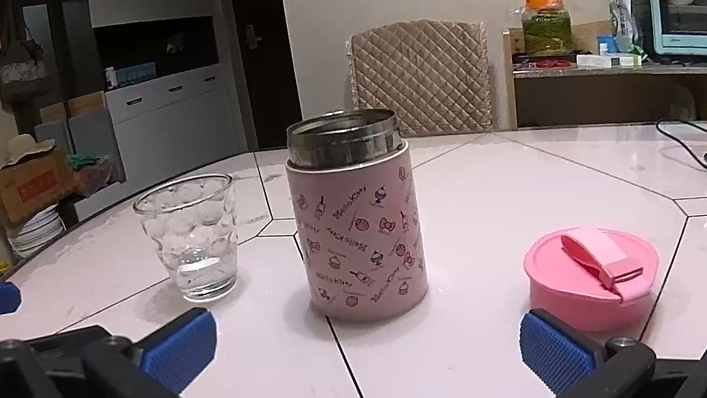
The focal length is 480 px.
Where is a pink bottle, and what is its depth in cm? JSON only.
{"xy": [349, 167], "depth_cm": 27.4}
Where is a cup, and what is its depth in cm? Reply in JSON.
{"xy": [186, 216], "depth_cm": 32.8}
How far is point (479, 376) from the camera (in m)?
0.24
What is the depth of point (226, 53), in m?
3.04
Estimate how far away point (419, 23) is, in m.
1.32
